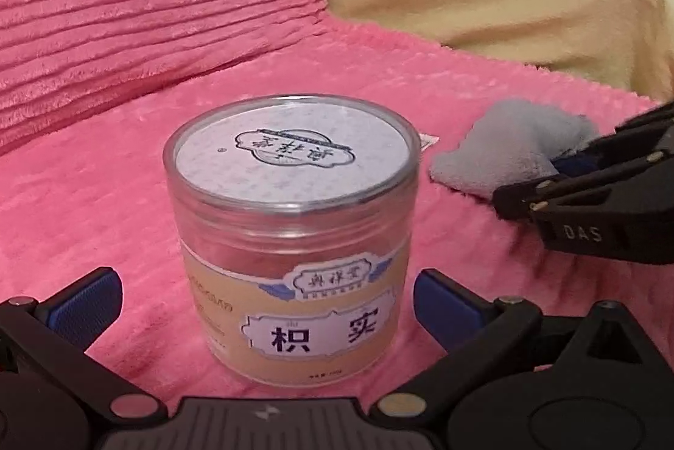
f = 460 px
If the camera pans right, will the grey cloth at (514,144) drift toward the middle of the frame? yes
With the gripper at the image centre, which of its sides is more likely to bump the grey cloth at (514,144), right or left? right
